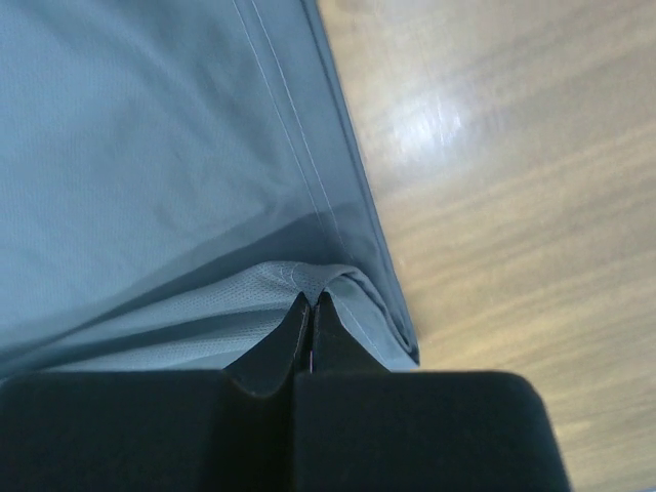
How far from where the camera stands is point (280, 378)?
0.074m

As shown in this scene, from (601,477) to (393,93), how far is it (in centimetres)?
33.7

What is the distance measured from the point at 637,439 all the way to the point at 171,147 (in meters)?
0.349

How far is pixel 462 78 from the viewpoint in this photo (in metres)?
0.145

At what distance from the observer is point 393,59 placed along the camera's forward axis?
14.1 cm

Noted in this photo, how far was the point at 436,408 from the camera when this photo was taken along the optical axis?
1.25 inches

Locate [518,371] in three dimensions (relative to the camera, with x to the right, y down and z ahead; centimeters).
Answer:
(11.0, 7.2, 23.5)

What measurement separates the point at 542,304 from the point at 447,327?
50 mm

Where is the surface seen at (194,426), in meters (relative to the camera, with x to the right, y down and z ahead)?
(-0.011, 0.015, 0.032)

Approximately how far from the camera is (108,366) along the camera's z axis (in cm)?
20.1

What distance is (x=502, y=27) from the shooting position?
13.7 centimetres

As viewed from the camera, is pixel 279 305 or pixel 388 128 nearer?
pixel 388 128

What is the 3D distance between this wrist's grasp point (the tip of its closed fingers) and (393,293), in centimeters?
5.4

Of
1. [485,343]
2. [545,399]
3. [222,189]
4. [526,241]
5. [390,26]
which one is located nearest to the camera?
[390,26]

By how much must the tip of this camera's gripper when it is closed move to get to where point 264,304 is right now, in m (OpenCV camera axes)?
(-0.024, 0.006, 0.033)

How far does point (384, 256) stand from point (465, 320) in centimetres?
6.5

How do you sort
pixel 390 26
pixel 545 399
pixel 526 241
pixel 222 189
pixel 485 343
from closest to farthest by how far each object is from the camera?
pixel 390 26 < pixel 222 189 < pixel 526 241 < pixel 485 343 < pixel 545 399

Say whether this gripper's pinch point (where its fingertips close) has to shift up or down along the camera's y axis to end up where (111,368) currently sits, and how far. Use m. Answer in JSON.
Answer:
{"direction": "down", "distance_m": 0.041}

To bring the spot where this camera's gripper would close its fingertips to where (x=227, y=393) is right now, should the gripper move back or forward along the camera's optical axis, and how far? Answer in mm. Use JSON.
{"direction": "back", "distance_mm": 109}

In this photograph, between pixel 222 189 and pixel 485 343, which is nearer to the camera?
pixel 222 189

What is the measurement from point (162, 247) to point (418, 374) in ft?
0.539

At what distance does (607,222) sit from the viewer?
0.595 feet

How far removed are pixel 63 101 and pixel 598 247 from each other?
0.236 metres

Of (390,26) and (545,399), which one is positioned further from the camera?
(545,399)

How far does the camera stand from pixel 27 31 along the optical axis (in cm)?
13.3

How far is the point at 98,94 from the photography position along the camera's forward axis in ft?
0.477

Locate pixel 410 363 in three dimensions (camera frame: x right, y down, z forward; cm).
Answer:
(4.1, 6.0, 20.8)
